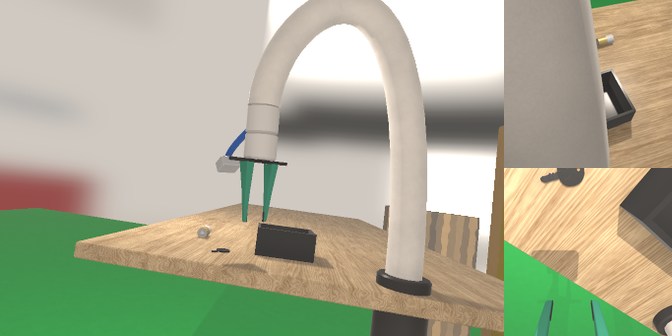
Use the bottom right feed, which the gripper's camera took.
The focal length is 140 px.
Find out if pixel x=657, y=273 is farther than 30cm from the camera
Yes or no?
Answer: no
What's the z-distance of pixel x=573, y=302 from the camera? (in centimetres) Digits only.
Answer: 136.0
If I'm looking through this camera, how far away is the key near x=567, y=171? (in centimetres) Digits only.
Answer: 14.7
